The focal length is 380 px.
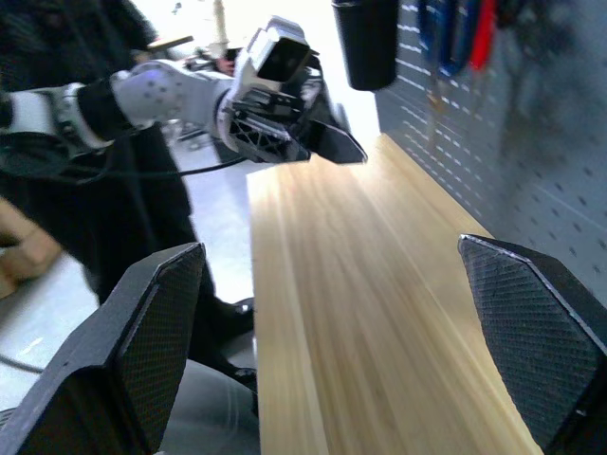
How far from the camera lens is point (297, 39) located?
30.0 centimetres

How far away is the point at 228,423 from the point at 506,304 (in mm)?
415

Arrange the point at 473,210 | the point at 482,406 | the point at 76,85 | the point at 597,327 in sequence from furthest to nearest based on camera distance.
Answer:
the point at 473,210, the point at 76,85, the point at 482,406, the point at 597,327

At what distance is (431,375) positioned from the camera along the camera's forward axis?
314 millimetres

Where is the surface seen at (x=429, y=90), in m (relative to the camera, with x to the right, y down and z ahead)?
(0.175, -0.182, 0.497)

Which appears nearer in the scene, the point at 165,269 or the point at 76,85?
the point at 165,269

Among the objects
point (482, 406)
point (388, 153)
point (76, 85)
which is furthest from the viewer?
point (388, 153)

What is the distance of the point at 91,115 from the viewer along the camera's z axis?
0.373 m

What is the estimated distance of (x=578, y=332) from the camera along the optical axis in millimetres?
61

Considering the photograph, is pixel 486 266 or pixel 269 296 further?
pixel 269 296

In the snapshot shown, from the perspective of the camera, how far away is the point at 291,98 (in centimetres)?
34.3

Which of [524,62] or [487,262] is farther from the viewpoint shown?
[524,62]

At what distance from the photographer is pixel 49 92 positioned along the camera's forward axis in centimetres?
37.2

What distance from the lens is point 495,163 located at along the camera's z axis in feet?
1.308

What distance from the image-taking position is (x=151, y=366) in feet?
0.221

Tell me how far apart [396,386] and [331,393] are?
5.7 cm

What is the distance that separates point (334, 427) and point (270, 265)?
239 mm

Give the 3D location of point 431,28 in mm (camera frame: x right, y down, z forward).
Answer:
(109, -163, 305)

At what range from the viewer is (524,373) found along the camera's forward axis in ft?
0.247

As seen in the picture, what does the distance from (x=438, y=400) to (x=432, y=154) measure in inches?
14.92

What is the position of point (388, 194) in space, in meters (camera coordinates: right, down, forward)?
(0.134, -0.047, 0.558)

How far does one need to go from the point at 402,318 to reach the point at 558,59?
0.828 ft

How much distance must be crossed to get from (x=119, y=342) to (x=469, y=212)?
48.4 cm
